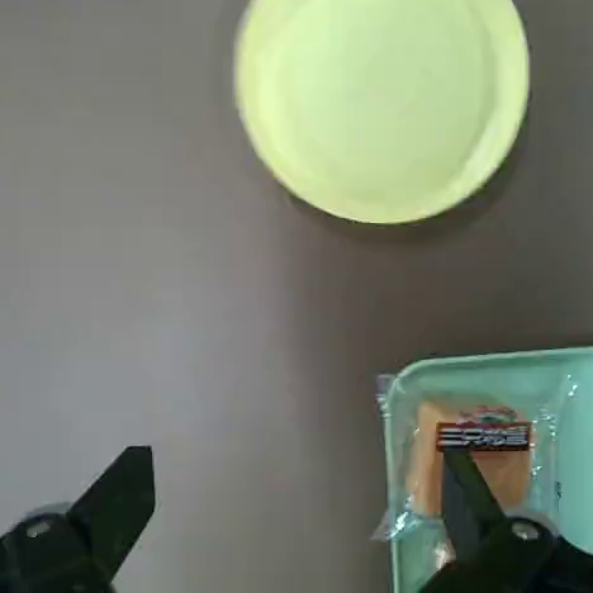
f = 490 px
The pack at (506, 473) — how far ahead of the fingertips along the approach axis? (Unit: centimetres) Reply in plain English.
Counting only the direction the gripper points, the pack at (506, 473) is ahead of the jaw tips by 15.1 centimetres.
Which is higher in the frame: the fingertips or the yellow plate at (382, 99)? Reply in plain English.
The yellow plate at (382, 99) is higher in the frame.
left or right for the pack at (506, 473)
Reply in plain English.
The lateral correction needed for the pack at (506, 473) is to the right.
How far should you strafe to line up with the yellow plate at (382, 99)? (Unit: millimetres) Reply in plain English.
The lateral offset of the yellow plate at (382, 99) from the gripper fingertips is 42 millimetres to the right.
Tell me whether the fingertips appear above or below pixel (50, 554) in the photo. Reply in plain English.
The fingertips appear above pixel (50, 554) in the photo.
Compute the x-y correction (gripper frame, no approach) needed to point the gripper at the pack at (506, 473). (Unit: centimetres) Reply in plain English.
Aligning the claw with the pack at (506, 473) in the gripper's frame takes 12.1 centimetres to the right and 8.3 centimetres down.
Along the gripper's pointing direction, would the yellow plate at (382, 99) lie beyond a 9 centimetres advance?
Yes.
